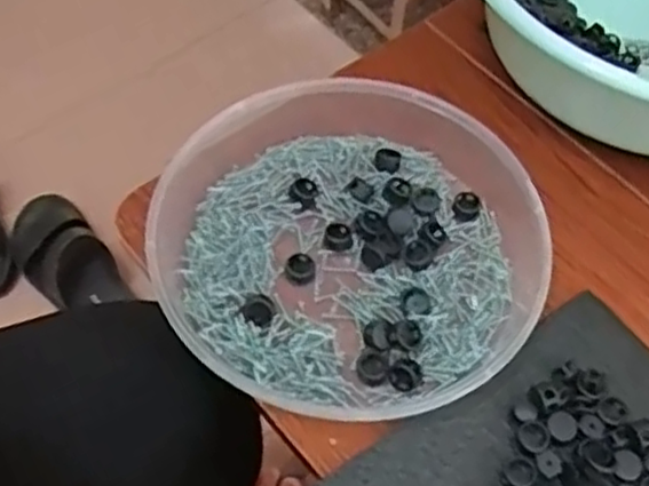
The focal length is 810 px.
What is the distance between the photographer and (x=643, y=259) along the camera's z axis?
525 millimetres

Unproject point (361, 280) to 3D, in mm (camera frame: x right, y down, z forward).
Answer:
(22, 23, 486)

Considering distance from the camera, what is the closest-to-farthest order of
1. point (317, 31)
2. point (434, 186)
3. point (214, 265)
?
point (214, 265), point (434, 186), point (317, 31)

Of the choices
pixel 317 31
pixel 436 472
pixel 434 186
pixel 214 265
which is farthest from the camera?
pixel 317 31

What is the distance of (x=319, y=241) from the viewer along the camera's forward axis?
0.50 meters

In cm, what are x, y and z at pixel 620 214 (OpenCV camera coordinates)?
(20.3, -2.0, 54.6)

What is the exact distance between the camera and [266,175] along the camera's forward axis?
0.53 metres

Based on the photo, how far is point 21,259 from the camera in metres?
1.05

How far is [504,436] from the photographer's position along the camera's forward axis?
434mm

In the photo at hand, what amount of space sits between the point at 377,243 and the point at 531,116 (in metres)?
0.18

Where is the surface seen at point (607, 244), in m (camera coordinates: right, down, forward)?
(0.187, 0.001, 0.528)

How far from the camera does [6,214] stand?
115.5 centimetres

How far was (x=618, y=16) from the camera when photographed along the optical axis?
67.4cm

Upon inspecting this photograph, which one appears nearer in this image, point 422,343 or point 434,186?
point 422,343

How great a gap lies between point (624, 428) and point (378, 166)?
8.79 inches

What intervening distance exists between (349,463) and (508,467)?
0.276 feet

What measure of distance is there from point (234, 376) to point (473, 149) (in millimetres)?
233

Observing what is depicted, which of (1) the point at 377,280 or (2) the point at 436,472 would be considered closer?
(2) the point at 436,472

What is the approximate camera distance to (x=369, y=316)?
470 millimetres

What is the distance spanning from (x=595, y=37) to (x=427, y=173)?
21.1 centimetres

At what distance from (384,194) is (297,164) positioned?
6.2 cm

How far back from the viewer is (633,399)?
0.45 m

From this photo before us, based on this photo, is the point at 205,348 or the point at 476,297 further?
the point at 476,297
